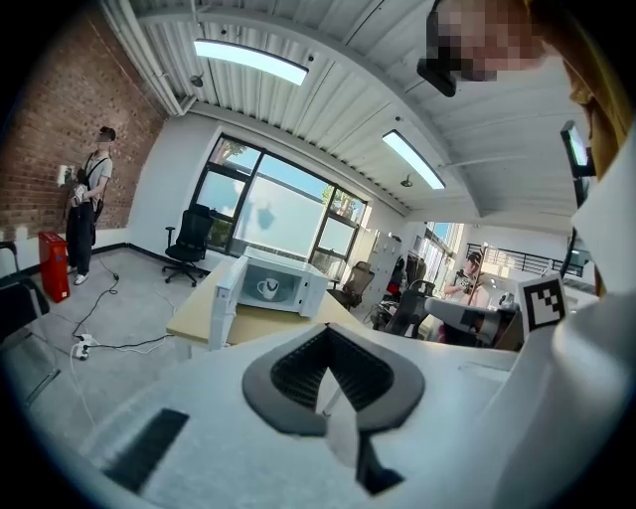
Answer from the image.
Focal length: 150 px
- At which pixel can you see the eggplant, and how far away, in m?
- I don't see any eggplant in this image.
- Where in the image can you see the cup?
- <269, 289>
